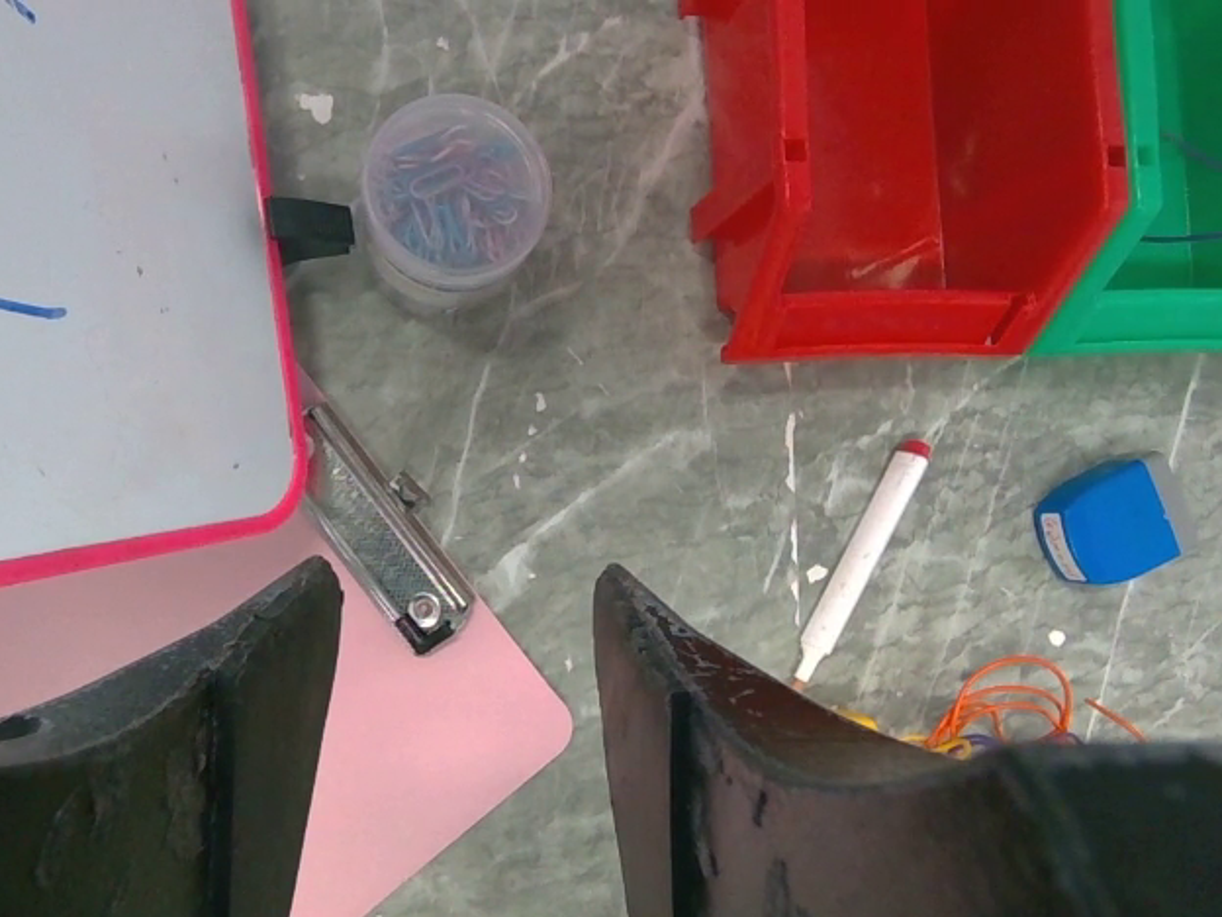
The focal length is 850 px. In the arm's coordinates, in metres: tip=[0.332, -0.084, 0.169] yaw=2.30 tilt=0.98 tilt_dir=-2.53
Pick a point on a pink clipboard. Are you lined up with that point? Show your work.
Pink clipboard: pixel (447, 720)
Going straight down, the gripper lands at: (409, 558)
Offset right in the picture: about 0.015 m
Offset up in the picture: about -0.058 m
Picture right, in the arm's axes = (cos(yaw), sin(yaw)) = (cos(2.30), sin(2.30)) = (-0.666, 0.746)
Picture up, in the arm's axes = (-sin(yaw), cos(yaw)) = (-0.746, -0.666)
Move = offset right * picture right + offset up * picture up = 0.015 * (-0.666, 0.746) + (-0.058) * (-0.746, -0.666) = (0.033, 0.050) m
New position = tip + move = (0.332, -0.084) + (0.033, 0.050) = (0.365, -0.034) m
Length of the move = sqrt(0.033^2 + 0.050^2) = 0.060 m
Lined up (within 0.02 m)? 0.060 >= 0.02, so no
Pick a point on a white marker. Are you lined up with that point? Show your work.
White marker: pixel (872, 530)
Going straight down, the gripper lands at: (409, 558)
Offset right in the picture: about 0.179 m
Offset up in the picture: about 0.011 m
Picture right, in the arm's axes = (cos(yaw), sin(yaw)) = (cos(2.30), sin(2.30)) = (-0.666, 0.746)
Picture up, in the arm's axes = (-sin(yaw), cos(yaw)) = (-0.746, -0.666)
Move = offset right * picture right + offset up * picture up = 0.179 * (-0.666, 0.746) + 0.011 * (-0.746, -0.666) = (-0.127, 0.126) m
New position = tip + move = (0.332, -0.084) + (-0.127, 0.126) = (0.205, 0.042) m
Length of the move = sqrt((-0.127)^2 + 0.126^2) = 0.179 m
Lined up (within 0.02 m)? 0.179 >= 0.02, so no
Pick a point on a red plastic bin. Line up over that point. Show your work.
Red plastic bin: pixel (907, 214)
Going straight down, the gripper lands at: (409, 558)
Offset right in the picture: about 0.201 m
Offset up in the picture: about 0.141 m
Picture right, in the arm's axes = (cos(yaw), sin(yaw)) = (cos(2.30), sin(2.30)) = (-0.666, 0.746)
Picture up, in the arm's axes = (-sin(yaw), cos(yaw)) = (-0.746, -0.666)
Move = offset right * picture right + offset up * picture up = 0.201 * (-0.666, 0.746) + 0.141 * (-0.746, -0.666) = (-0.239, 0.056) m
New position = tip + move = (0.332, -0.084) + (-0.239, 0.056) = (0.093, -0.028) m
Length of the move = sqrt((-0.239)^2 + 0.056^2) = 0.245 m
Lined up to begin with (within 0.02 m)? 0.245 >= 0.02, so no
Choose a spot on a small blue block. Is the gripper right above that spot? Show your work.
Small blue block: pixel (1109, 520)
Going straight down, the gripper lands at: (409, 558)
Offset right in the picture: about 0.276 m
Offset up in the picture: about 0.016 m
Picture right, in the arm's axes = (cos(yaw), sin(yaw)) = (cos(2.30), sin(2.30)) = (-0.666, 0.746)
Picture up, in the arm's axes = (-sin(yaw), cos(yaw)) = (-0.746, -0.666)
Move = offset right * picture right + offset up * picture up = 0.276 * (-0.666, 0.746) + 0.016 * (-0.746, -0.666) = (-0.196, 0.195) m
New position = tip + move = (0.332, -0.084) + (-0.196, 0.195) = (0.136, 0.111) m
Length of the move = sqrt((-0.196)^2 + 0.195^2) = 0.276 m
Lined up (within 0.02 m)? 0.276 >= 0.02, so no
